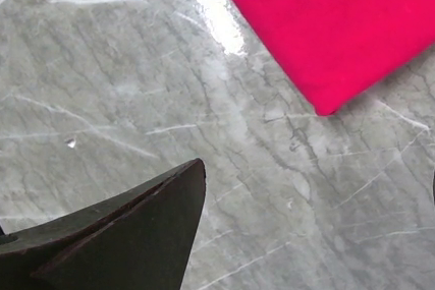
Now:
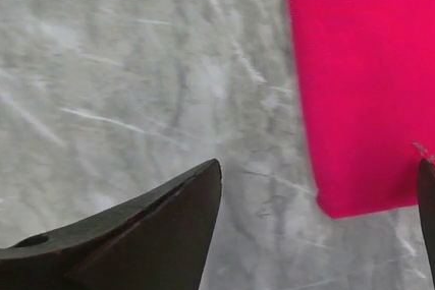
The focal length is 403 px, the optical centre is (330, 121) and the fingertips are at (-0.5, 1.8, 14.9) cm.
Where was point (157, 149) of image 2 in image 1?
[207, 132]
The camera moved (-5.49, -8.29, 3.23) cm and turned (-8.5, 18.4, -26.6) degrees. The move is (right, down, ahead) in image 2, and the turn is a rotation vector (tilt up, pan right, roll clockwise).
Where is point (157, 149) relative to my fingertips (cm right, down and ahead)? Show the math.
Match in image 1: (207, 132)
Lens distortion: small
With the camera's turn undone = (207, 132) rotated by (8.5, -18.4, 26.6) degrees = (70, -30)
Parallax in y = -30 - 149 = -179 px
Pixels from centre = -30 - 121 = -151 px
Depth = (focal length * move down - pixels from centre * move ahead) / parallax = (403 * (-8.29) - (-151) * 3.23) / (-179) = (-3340.87 - (-487.73)) / (-179) = -2853.14 / (-179) = 15.9 cm
Right of the camera = (x - centre x) * depth / focal length = (157 - 330) * 15.9 / 403 = -6.8 cm
Down from the camera = (y - centre y) * depth / focal length = (149 - 121) * 15.9 / 403 = 1.1 cm
From the fingertips = (right, down, depth) - fingertips = (-6.8, 1.1, 15.9) - (-0.5, 1.8, 14.9) = (-6.3, -0.7, 1.0) cm
Between the fingers? no
